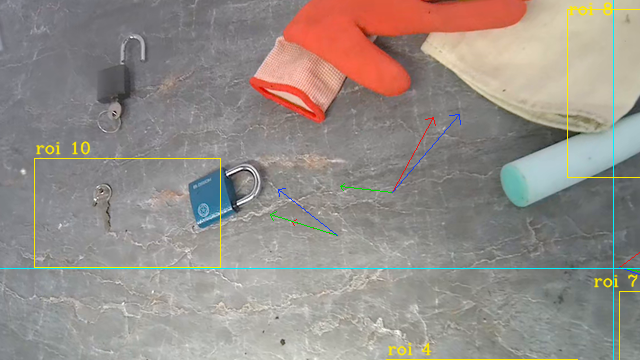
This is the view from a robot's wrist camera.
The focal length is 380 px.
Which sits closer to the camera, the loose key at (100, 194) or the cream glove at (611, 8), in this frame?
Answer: cream glove
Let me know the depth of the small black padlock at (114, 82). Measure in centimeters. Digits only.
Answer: 36.6
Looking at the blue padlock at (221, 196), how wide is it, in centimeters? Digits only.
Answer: 3.8
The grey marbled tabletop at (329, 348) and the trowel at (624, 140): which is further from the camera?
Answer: grey marbled tabletop
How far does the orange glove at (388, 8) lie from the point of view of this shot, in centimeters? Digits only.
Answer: 25.8
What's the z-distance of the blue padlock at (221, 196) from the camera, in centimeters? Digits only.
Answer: 30.3
